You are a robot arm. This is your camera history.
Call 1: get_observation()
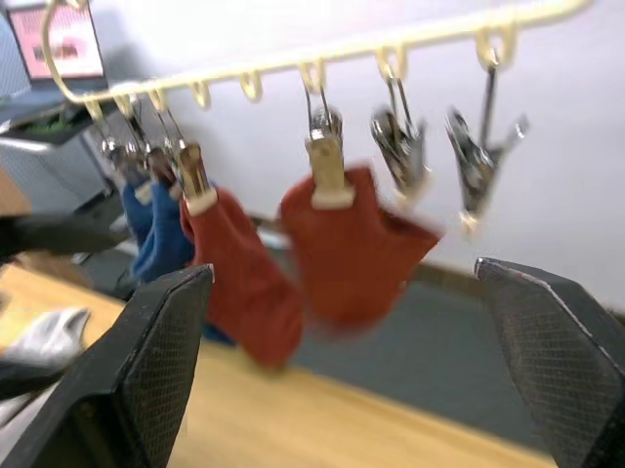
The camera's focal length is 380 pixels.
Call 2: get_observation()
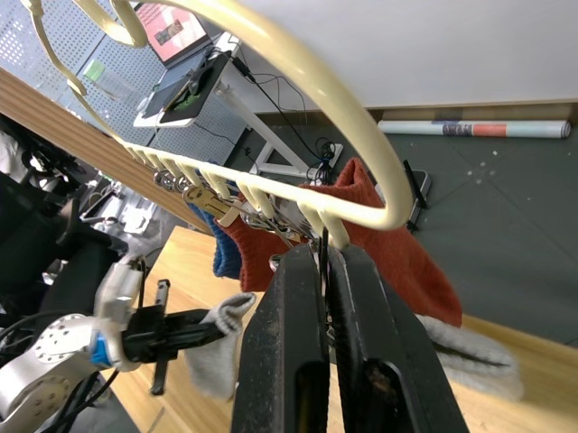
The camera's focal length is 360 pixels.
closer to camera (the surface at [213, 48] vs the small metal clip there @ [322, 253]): small metal clip there @ [322, 253]
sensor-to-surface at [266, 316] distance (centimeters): 6.9
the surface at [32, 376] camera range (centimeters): 32.4
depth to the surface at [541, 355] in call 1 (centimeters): 7.7
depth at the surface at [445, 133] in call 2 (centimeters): 117.0
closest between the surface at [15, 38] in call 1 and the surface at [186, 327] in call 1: surface at [186, 327] in call 1
